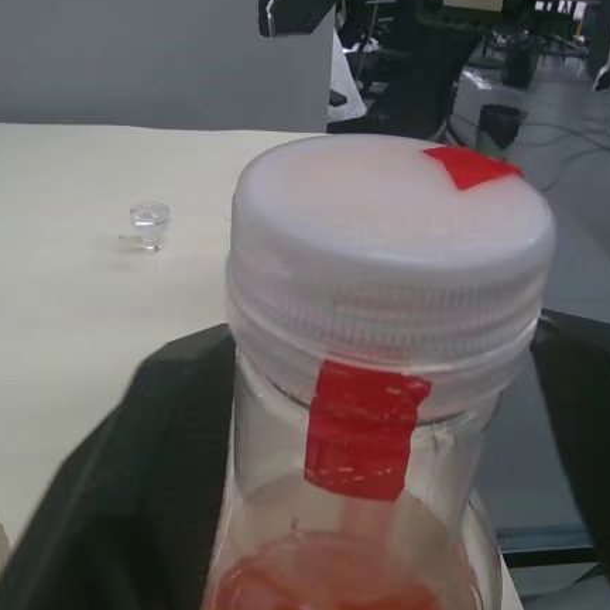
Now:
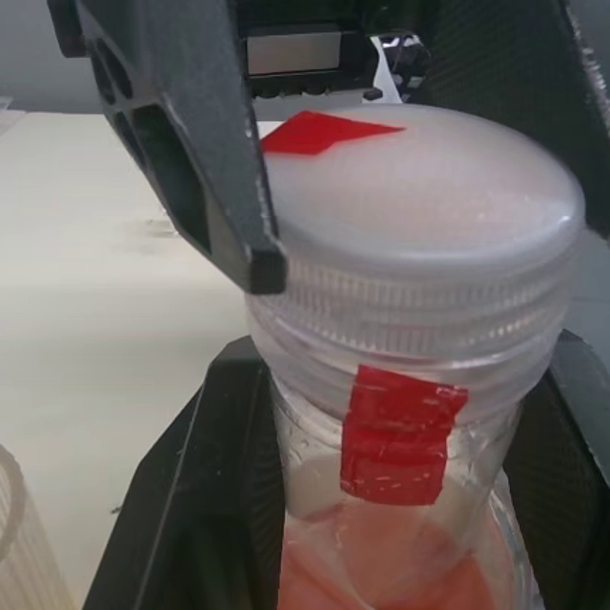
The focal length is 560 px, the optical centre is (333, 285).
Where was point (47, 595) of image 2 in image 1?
out of view
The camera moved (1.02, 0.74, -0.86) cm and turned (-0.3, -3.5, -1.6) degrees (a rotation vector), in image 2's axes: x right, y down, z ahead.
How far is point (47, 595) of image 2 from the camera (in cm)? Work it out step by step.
Same point in image 1: out of view, so can't triangulate
Estimated depth ≈ 15.3 cm
